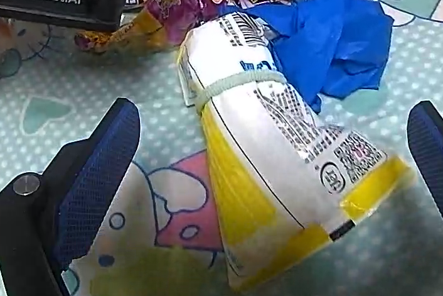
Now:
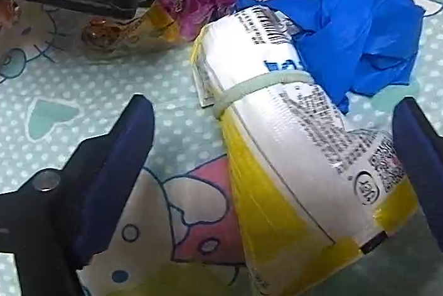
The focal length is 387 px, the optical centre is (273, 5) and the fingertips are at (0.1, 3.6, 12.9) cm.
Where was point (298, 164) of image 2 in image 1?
[271, 155]
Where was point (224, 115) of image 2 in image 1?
[204, 110]
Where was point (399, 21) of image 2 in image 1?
[369, 29]
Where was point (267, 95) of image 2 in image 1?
[242, 91]
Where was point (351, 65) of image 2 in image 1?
[322, 68]
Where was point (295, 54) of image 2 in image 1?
[270, 56]
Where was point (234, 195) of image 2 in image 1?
[213, 185]
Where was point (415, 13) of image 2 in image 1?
[384, 22]
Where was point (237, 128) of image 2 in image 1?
[215, 123]
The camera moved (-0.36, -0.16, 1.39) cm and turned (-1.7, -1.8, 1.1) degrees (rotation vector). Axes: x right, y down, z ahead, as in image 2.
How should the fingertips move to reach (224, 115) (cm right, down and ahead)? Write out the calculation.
Match in image 1: (204, 110)
Lens distortion: small
Corrected for the turn = (204, 110) rotated by (1.7, 1.8, -1.1) degrees = (219, 98)
Shift in y = 98 - 115 = -17 px
Pixels from centre = 98 - 5 = 93 px
Depth = (focal length * move down - pixels from centre * move ahead) / shift = (387 * (-0.16) - 93 * 1.39) / (-17) = (-61.92 - 129.27) / (-17) = -191.19 / (-17) = 11.2 cm
Right of the camera = (x - centre x) * depth / focal length = (224 - 273) * 11.2 / 387 = -1.4 cm
Down from the camera = (y - centre y) * depth / focal length = (115 - 5) * 11.2 / 387 = 3.2 cm
From the fingertips = (right, down, depth) - fingertips = (-1.4, 3.2, 11.2) - (0.1, 3.6, 12.9) = (-1.5, -0.4, -1.7) cm
Between the fingers? yes
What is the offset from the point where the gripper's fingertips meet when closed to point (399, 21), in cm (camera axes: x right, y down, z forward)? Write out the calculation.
Match in image 1: (369, 29)
Lens distortion: too large to triangulate
Depth by eye: about 14.3 cm
Right of the camera = (x - centre x) * depth / focal length = (399 - 273) * 14.3 / 387 = 4.7 cm
Down from the camera = (y - centre y) * depth / focal length = (21 - 5) * 14.3 / 387 = 0.6 cm
From the fingertips = (right, down, depth) - fingertips = (4.7, 0.6, 14.3) - (0.1, 3.6, 12.9) = (4.6, -3.0, 1.4) cm
Between the fingers? no
